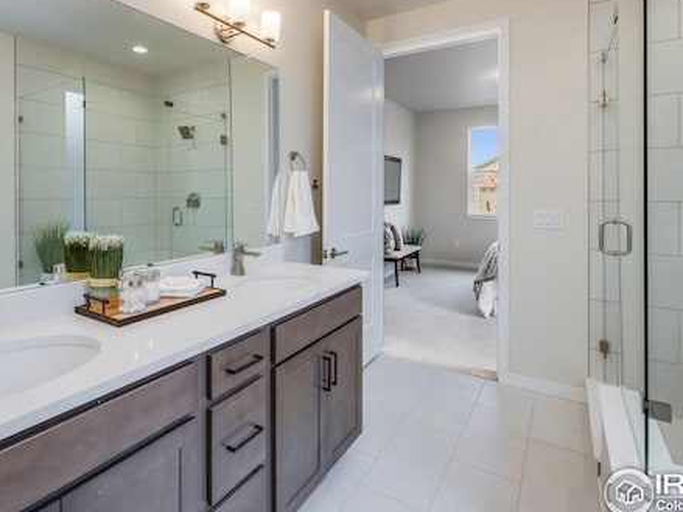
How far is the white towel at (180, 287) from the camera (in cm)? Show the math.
Edge pixels: (158, 286), (207, 286)
True size ≈ 17.2 cm
Size in the image = 207 - 158 = 49 px
Focal length ≈ 400 px
Depth = focal length · true size / size in the image = 400 · 17.2 / 49 = 140.4 cm
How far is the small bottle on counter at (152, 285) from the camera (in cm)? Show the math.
Edge pixels: (149, 264), (154, 303)
True size ≈ 12.9 cm
Size in the image = √((154 - 149)² + (303 - 264)²) = 39 px
Depth = focal length · true size / size in the image = 400 · 12.9 / 39 = 132.3 cm
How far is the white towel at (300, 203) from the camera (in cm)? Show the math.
Edge pixels: (290, 171), (302, 236)
True size ≈ 38.2 cm
Size in the image = √((302 - 290)² + (236 - 171)²) = 66 px
Depth = focal length · true size / size in the image = 400 · 38.2 / 66 = 231.5 cm
